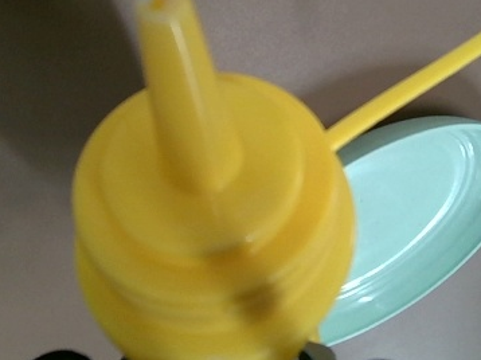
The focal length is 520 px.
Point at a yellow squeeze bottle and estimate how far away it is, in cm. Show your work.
Location: (215, 215)
Edges: (94, 314), (300, 104)
Size in the image = sqrt((300 - 94)^2 + (314 - 104)^2) = 294 px
Actual size ≈ 5.2 cm
Distance from the camera = focal length * actual size / size in the image = 520 * 5.2 / 294 = 9.2 cm
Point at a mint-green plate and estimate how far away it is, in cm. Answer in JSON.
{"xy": [433, 182], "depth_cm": 32.2}
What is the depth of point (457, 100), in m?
0.29
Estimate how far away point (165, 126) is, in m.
0.08
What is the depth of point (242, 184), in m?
0.09
